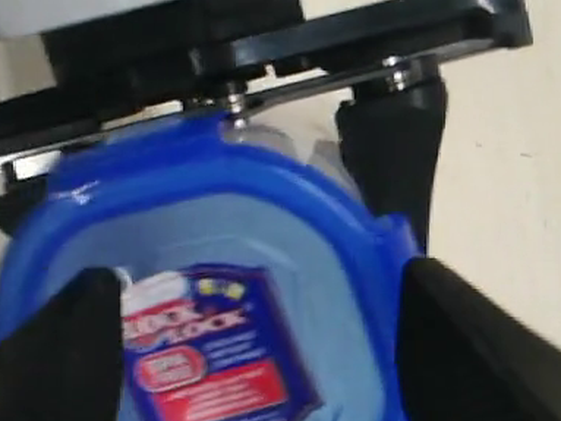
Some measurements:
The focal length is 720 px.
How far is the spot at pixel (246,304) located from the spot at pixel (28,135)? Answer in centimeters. 9.3 centimetres
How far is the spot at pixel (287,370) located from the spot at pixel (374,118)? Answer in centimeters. 7.9 centimetres
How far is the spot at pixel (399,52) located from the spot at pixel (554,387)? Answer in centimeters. 12.6 centimetres
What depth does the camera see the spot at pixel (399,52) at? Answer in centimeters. 19.2 centimetres
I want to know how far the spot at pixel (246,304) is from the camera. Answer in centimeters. 14.4 centimetres
